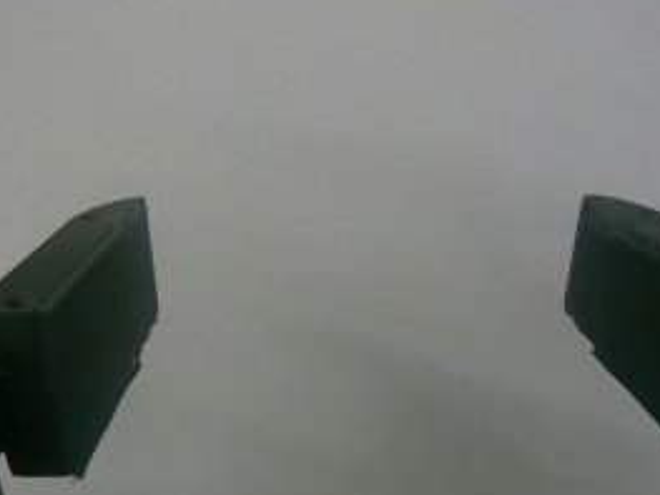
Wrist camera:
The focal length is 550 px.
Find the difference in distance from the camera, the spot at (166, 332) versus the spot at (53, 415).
0.076 m
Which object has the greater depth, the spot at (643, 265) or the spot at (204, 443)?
The spot at (204, 443)
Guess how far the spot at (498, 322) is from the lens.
0.149 m
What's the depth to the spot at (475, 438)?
0.134 m
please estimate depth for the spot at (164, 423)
0.133 m
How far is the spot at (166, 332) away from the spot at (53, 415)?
0.076 m
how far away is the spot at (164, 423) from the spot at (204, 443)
0.011 m
